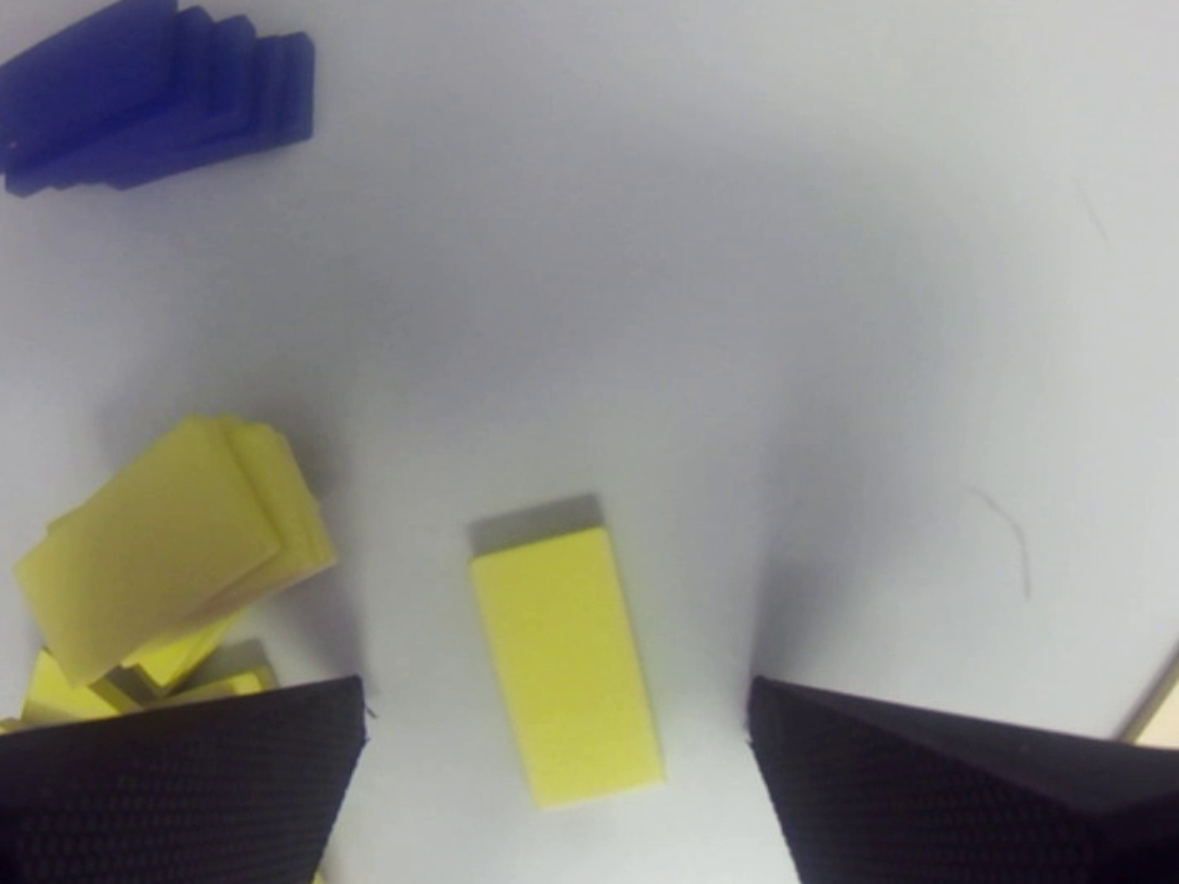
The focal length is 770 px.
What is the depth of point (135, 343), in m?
0.120
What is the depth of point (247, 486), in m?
0.094
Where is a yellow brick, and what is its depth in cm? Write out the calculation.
Pixel: (562, 665)
Endpoints: (500, 686), (634, 652)
Size in pixels = √((634 - 500)² + (686 - 652)²) = 138 px
True size ≈ 2.1 cm
Depth = focal length · true size / size in pixels = 770 · 2.1 / 138 = 11.7 cm
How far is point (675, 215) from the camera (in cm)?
11.4
